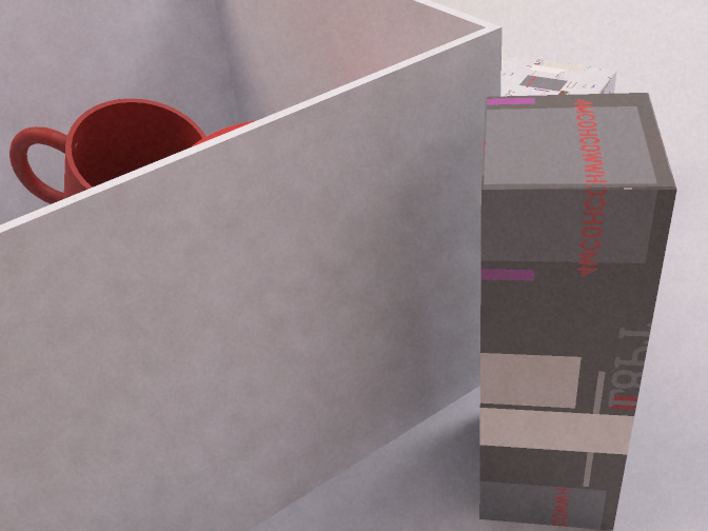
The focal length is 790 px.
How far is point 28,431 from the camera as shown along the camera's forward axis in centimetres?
30.2

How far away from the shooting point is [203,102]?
0.61m

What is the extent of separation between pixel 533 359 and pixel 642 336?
4.3 cm

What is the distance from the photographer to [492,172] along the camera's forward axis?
11.36 inches

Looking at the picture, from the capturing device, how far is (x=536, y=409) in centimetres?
34.9

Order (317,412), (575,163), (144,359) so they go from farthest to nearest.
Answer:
(317,412)
(144,359)
(575,163)

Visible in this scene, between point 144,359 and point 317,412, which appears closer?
point 144,359

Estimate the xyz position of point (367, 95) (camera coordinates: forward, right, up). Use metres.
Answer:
(0.321, 0.005, 0.069)

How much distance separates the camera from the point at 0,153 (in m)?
0.54

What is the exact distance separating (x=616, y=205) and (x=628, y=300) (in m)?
0.04

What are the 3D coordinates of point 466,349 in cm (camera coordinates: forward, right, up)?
(45.1, 6.4, -4.8)

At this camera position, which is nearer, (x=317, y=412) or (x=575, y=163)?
(x=575, y=163)

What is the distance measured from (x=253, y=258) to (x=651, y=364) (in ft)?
0.90

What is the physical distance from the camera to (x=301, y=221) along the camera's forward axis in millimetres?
333

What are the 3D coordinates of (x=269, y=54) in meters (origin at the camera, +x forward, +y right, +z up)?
(0.541, -0.058, 0.145)

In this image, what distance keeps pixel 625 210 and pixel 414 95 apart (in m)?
0.10

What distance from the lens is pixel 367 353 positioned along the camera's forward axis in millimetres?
401

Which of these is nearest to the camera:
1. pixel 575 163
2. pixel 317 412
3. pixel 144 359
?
pixel 575 163

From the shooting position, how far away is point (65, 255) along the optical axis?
275 mm

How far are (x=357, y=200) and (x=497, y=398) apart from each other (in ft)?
0.35

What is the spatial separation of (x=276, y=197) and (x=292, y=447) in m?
0.15

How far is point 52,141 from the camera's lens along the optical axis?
443 mm
